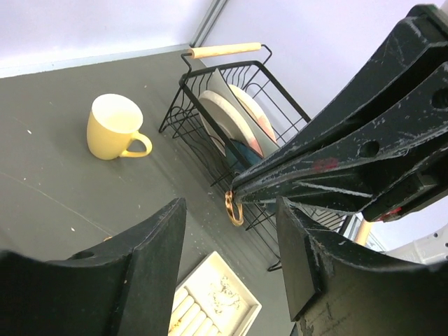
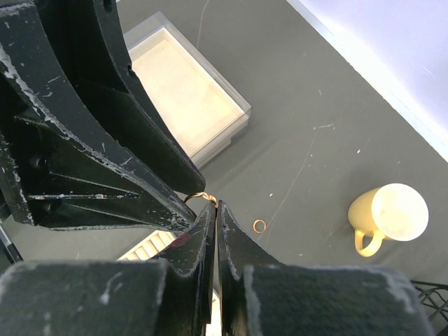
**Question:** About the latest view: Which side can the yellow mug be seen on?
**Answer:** right

